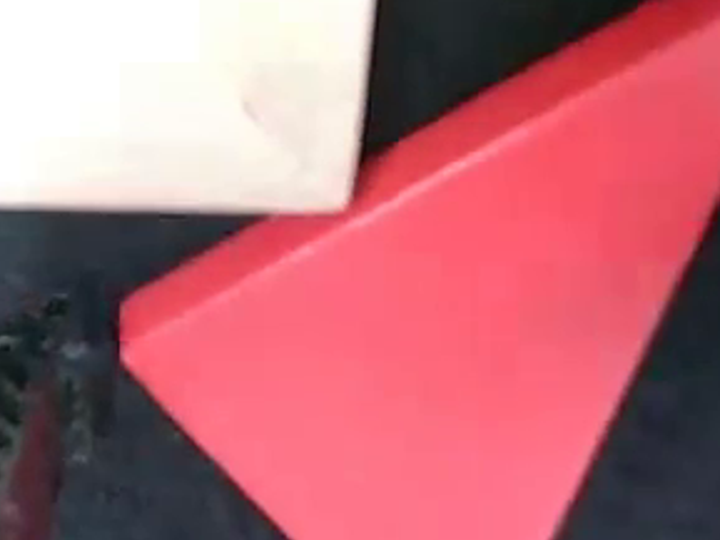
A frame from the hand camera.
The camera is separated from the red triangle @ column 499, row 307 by 119 mm.
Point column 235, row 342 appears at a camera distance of 118 mm.
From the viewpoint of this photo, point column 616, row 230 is 115 mm away.
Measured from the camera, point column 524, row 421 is 129 mm away.
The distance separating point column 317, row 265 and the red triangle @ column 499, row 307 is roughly 19 mm.
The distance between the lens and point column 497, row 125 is 110 mm.
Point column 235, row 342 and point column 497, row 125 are 34 mm apart.
